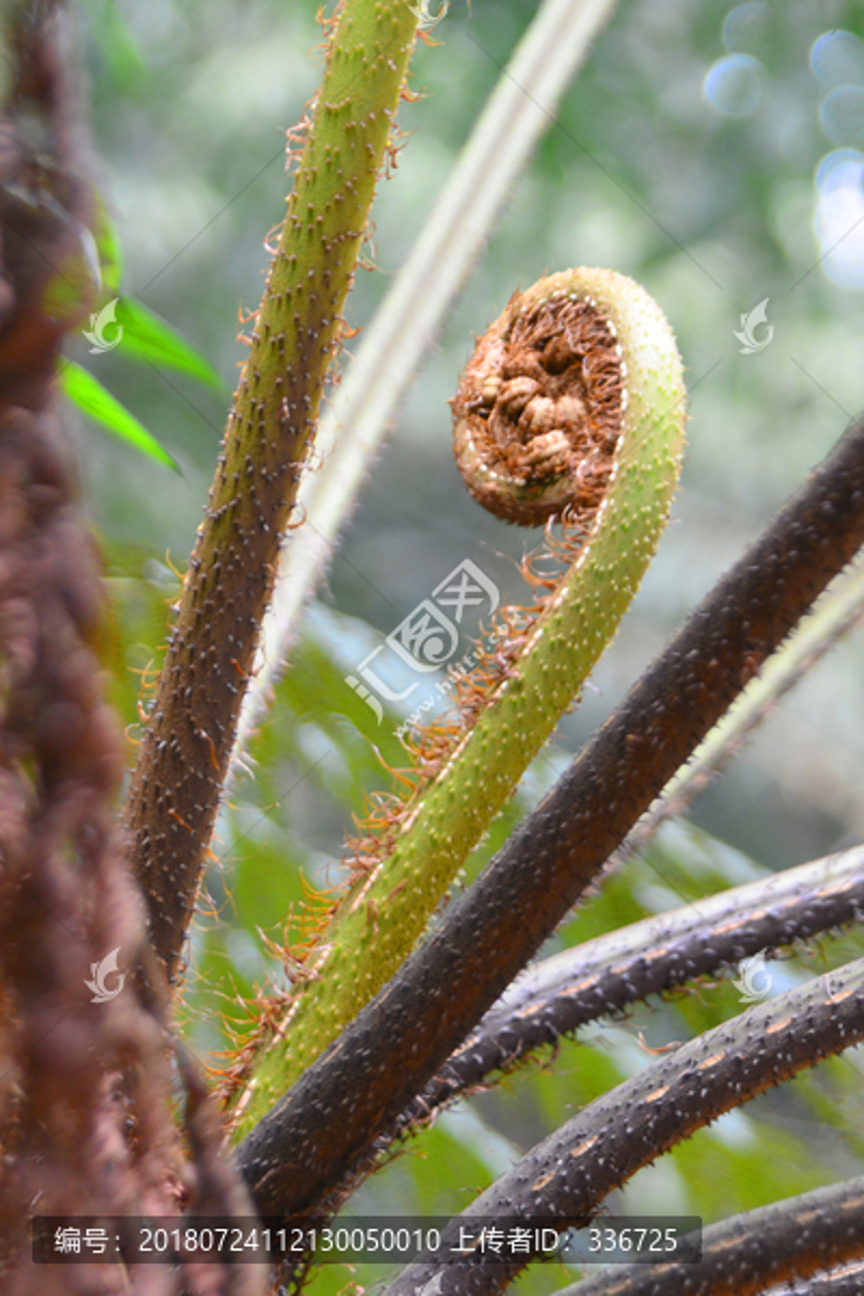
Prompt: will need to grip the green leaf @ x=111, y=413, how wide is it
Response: Roughly 9 millimetres

